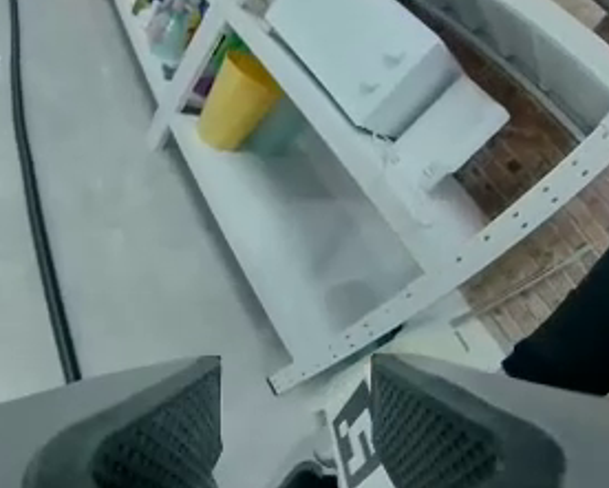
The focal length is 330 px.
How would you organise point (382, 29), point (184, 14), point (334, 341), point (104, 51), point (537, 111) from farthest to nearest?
1. point (104, 51)
2. point (184, 14)
3. point (537, 111)
4. point (334, 341)
5. point (382, 29)

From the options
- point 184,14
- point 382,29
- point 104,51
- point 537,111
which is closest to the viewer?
point 382,29

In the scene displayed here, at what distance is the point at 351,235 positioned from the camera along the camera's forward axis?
1300 mm

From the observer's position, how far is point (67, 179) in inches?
34.14

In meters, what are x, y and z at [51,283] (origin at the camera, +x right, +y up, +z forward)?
(-0.588, -0.109, 0.678)

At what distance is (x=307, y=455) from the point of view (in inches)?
33.12

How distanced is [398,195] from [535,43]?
516 millimetres

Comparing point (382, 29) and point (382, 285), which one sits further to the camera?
point (382, 285)

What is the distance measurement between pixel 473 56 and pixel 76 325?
4.884 ft

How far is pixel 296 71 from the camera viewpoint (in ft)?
2.509

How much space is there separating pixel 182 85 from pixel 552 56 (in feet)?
3.611

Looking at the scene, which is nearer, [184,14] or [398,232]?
[398,232]

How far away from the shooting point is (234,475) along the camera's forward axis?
0.710 meters

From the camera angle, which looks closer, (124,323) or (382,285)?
(124,323)

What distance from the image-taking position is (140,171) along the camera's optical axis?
3.505 ft

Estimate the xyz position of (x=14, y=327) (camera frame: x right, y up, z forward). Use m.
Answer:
(-0.620, -0.201, 0.588)

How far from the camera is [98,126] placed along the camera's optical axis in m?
1.051

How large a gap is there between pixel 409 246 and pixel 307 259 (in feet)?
1.593

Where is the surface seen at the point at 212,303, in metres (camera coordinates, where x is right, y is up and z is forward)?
(-0.266, -0.178, 0.964)

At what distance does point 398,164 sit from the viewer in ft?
2.434

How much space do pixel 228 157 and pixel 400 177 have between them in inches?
26.33

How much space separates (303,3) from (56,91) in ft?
3.270

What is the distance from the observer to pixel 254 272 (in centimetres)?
92.3
